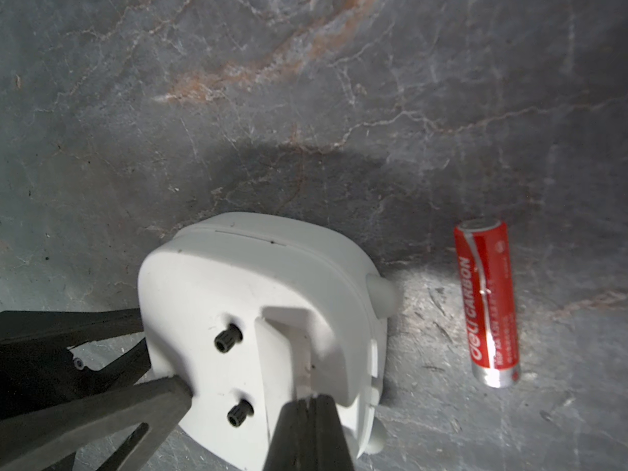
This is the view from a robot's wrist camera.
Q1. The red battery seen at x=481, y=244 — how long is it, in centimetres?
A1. around 4.9 centimetres

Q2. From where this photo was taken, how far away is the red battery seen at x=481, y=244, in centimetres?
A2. around 9.3 centimetres

